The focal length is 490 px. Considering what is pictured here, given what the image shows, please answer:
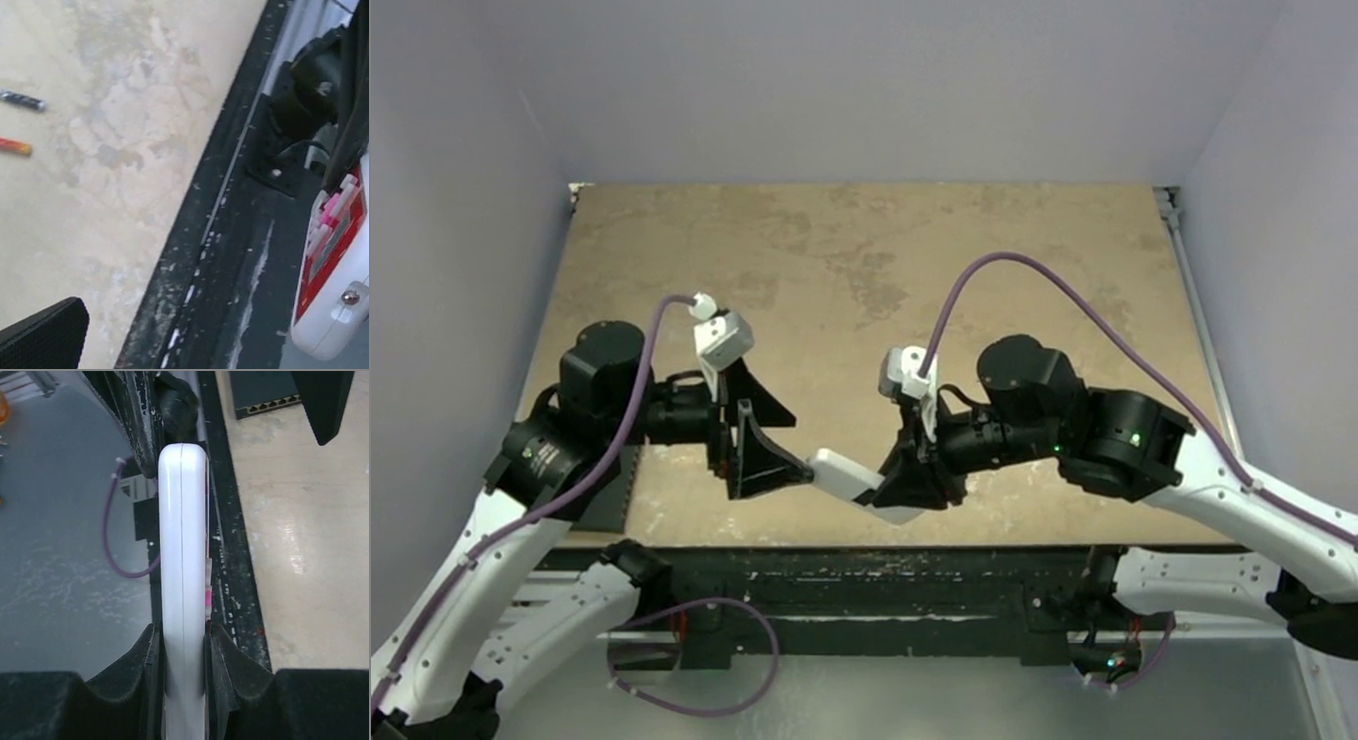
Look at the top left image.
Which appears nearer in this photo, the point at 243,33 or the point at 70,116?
the point at 70,116

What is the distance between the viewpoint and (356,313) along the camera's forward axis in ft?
0.431

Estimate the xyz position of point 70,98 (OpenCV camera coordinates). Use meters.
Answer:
(-0.111, -0.085, 0.522)

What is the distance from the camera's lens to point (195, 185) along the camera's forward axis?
0.530 metres

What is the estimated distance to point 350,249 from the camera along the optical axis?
0.130 meters

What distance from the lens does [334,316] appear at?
0.134 m

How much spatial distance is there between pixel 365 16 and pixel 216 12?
1.634ft

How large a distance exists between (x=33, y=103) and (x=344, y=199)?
15.36 inches

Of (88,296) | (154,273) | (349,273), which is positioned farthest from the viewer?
(154,273)

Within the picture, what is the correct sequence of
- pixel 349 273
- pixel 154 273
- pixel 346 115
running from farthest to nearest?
1. pixel 154 273
2. pixel 346 115
3. pixel 349 273

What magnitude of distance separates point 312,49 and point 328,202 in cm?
34.0

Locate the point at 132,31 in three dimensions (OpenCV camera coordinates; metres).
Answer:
(-0.057, -0.176, 0.593)

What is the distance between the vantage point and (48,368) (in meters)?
0.121

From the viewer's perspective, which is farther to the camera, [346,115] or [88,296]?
[88,296]

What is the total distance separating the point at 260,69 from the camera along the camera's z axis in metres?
0.650

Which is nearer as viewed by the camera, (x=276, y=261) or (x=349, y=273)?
(x=349, y=273)

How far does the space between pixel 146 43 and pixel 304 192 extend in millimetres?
253

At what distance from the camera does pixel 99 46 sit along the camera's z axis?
22.27 inches

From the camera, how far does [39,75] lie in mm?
520

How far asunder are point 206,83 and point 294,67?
5.08 inches

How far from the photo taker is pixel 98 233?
1.531ft

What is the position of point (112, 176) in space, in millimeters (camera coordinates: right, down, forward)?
(-69, -7, 499)

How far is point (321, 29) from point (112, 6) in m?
0.323
